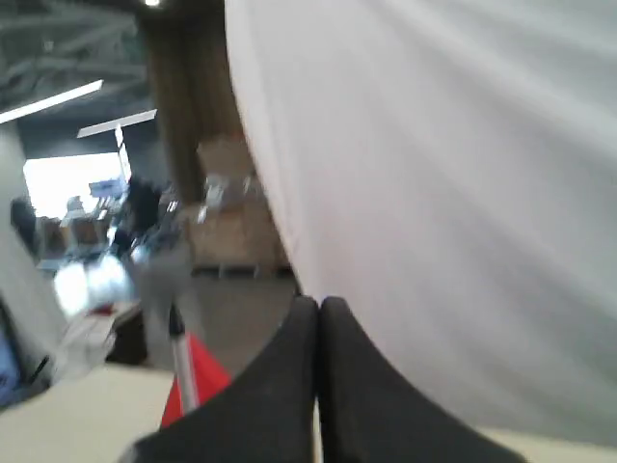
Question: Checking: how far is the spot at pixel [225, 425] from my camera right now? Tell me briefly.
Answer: It's about 65mm away.

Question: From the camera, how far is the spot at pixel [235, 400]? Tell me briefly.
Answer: That's 74mm.

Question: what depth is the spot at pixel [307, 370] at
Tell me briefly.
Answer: Roughly 88mm from the viewpoint.

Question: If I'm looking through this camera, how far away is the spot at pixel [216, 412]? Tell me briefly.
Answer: It's about 70mm away.

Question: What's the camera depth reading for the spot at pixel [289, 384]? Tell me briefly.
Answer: I'd estimate 79mm.

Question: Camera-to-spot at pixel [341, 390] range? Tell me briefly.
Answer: Its depth is about 77mm.

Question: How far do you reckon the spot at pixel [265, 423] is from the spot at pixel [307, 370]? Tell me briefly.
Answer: Best guess: 23mm.

